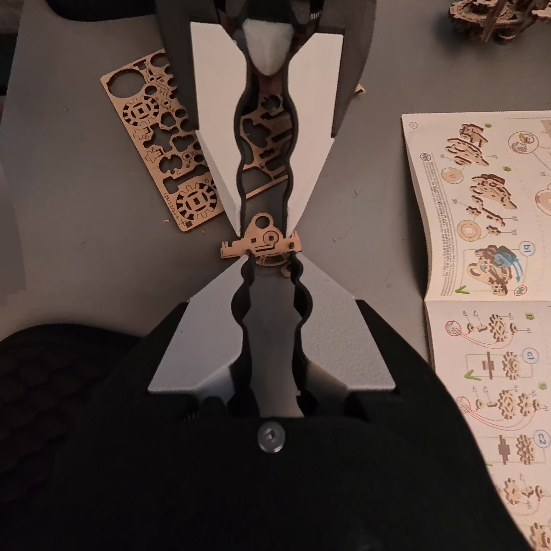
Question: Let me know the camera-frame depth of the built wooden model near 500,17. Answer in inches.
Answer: Maybe 7.0 inches.

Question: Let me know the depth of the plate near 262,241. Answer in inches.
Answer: Maybe 6.3 inches.

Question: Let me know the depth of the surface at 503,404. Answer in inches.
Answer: Maybe 5.7 inches.

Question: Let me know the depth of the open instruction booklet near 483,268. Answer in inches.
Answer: Maybe 5.9 inches.

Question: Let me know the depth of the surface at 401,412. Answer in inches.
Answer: Maybe 2.3 inches.

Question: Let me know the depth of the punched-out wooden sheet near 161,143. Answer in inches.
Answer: Maybe 7.5 inches.

